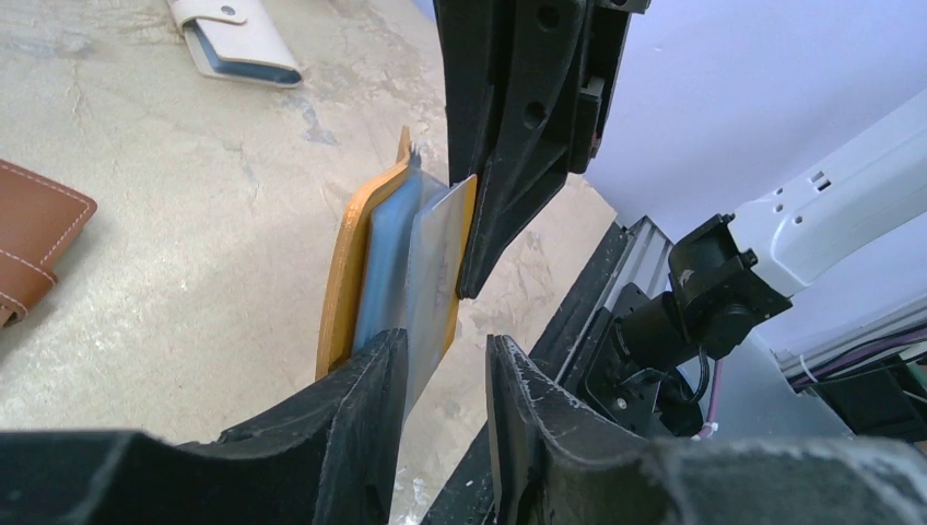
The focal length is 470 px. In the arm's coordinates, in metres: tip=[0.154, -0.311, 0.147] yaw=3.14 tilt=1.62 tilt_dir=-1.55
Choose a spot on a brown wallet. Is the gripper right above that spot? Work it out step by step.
Brown wallet: at (46, 212)
Spot straight below the gripper: (303, 482)
Error right in the picture ≈ -0.149 m
Error up in the picture ≈ 0.079 m
Picture right, in the arm's axes = (cos(yaw), sin(yaw)) = (cos(3.14), sin(3.14)) = (-1.000, 0.002)
Picture up, in the arm's axes = (-sin(yaw), cos(yaw)) = (-0.002, -1.000)
Move = error right × picture right + error up × picture up = -0.149 × (-1.000, 0.002) + 0.079 × (-0.002, -1.000) = (0.149, -0.079) m
Goal = tip + move = (0.154, -0.311) + (0.149, -0.079) = (0.303, -0.390) m
Distance to move = √(0.149² + (-0.079)²) = 0.169 m
Lined up (within 0.02 m)? 0.169 ≥ 0.02, so no
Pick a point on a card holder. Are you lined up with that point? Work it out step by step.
Card holder: at (239, 51)
Spot straight below the gripper: (303, 482)
Error right in the picture ≈ -0.131 m
Error up in the picture ≈ 0.272 m
Picture right, in the arm's axes = (cos(yaw), sin(yaw)) = (cos(3.14), sin(3.14)) = (-1.000, 0.002)
Picture up, in the arm's axes = (-sin(yaw), cos(yaw)) = (-0.002, -1.000)
Move = error right × picture right + error up × picture up = -0.131 × (-1.000, 0.002) + 0.272 × (-0.002, -1.000) = (0.130, -0.272) m
Goal = tip + move = (0.154, -0.311) + (0.130, -0.272) = (0.284, -0.583) m
Distance to move = √(0.130² + (-0.272)²) = 0.301 m
Lined up (within 0.02 m)? 0.301 ≥ 0.02, so no
